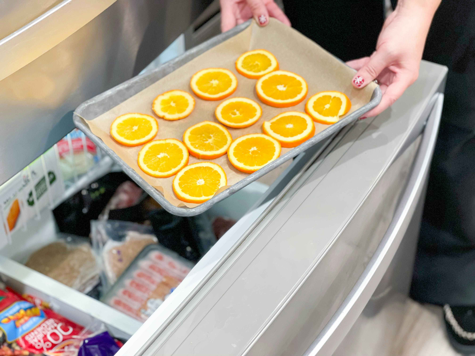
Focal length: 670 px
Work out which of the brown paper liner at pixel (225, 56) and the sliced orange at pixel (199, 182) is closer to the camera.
the sliced orange
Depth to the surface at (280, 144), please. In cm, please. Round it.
91 cm
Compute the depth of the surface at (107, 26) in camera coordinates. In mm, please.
843 mm
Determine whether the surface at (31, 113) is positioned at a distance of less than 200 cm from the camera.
yes
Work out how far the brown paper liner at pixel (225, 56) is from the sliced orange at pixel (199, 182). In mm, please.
265 mm
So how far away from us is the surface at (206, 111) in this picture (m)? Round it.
0.96 m
